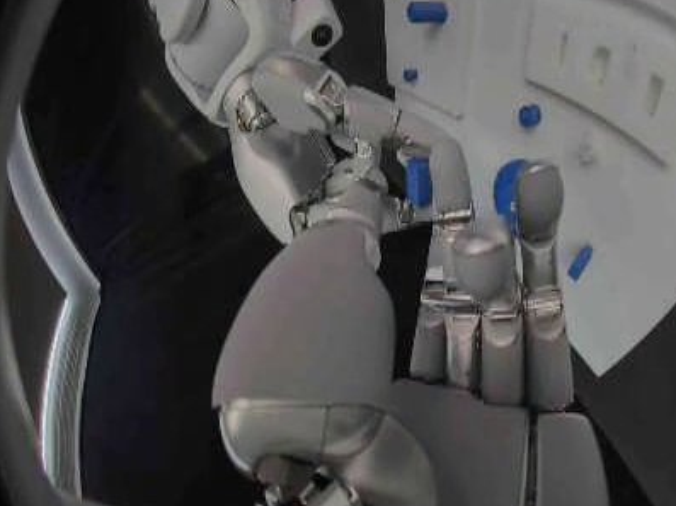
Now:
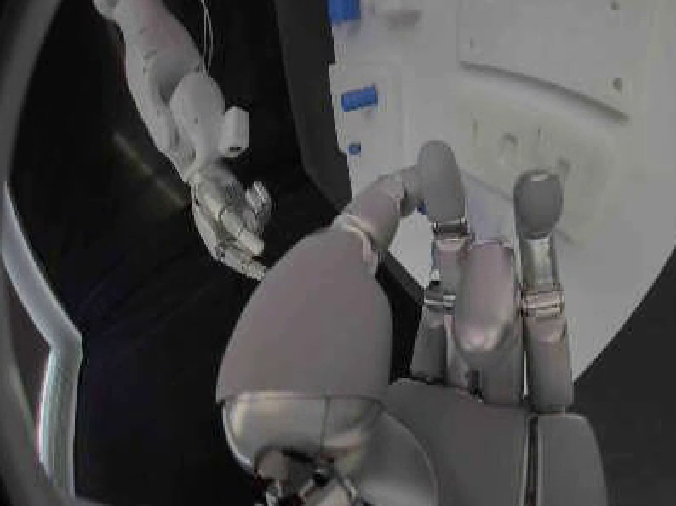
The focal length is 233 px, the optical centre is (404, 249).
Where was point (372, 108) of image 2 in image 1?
[438, 26]
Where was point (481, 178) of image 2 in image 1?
[568, 94]
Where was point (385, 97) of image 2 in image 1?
[456, 14]
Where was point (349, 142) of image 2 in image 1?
[404, 68]
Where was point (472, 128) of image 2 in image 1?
[560, 42]
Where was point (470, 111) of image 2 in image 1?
[558, 24]
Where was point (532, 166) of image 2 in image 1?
[625, 82]
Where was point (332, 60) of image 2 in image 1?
out of view
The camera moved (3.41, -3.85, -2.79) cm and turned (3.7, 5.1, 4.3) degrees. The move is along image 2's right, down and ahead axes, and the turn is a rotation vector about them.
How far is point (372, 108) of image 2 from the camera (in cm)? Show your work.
Match in image 1: (438, 26)
Lens distortion: too large to triangulate
Estimated depth ≈ 20.9 cm
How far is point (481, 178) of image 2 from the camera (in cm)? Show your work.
Match in image 1: (568, 94)
Lens distortion: too large to triangulate
Estimated depth ≈ 15.6 cm
